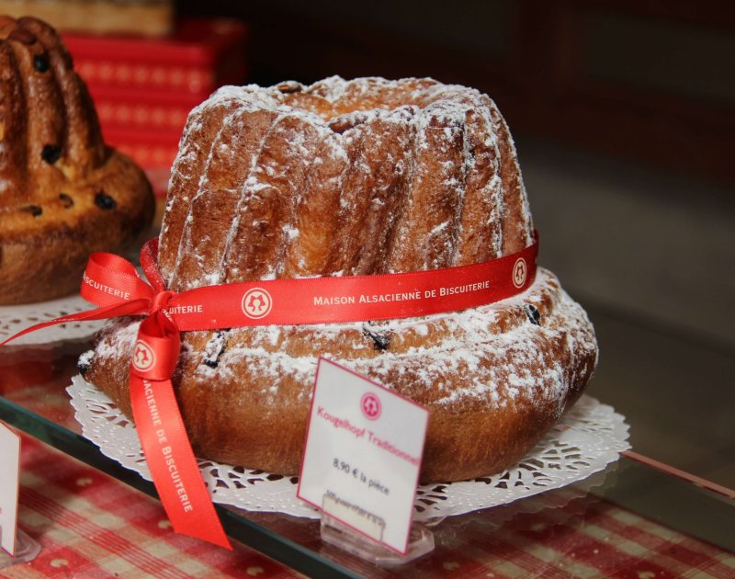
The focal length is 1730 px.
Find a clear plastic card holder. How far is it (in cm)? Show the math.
Position in the image: (374, 545)
Endpoints: (321, 532), (432, 550)
Size in pixels = √((432 − 321)² + (550 − 532)²) = 112 px
Actual size ≈ 3.9 cm
Depth = focal length × actual size ÷ size in pixels = 1730 × 3.9 ÷ 112 = 60.2 cm
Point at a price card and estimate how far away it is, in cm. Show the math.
Position in the image: (363, 454)
Endpoints: (341, 366), (389, 548)
Size in pixels = √((389 − 341)² + (548 − 366)²) = 188 px
Actual size ≈ 6.4 cm
Depth = focal length × actual size ÷ size in pixels = 1730 × 6.4 ÷ 188 = 58.9 cm
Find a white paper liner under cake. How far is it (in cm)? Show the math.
Position in the image: (439, 500)
Endpoints: (85, 436), (614, 459)
Size in pixels = √((614 − 85)² + (459 − 436)²) = 529 px
Actual size ≈ 20.2 cm
Depth = focal length × actual size ÷ size in pixels = 1730 × 20.2 ÷ 529 = 66.1 cm
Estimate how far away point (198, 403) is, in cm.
64.7
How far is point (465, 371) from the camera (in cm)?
64.5
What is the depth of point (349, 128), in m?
0.647
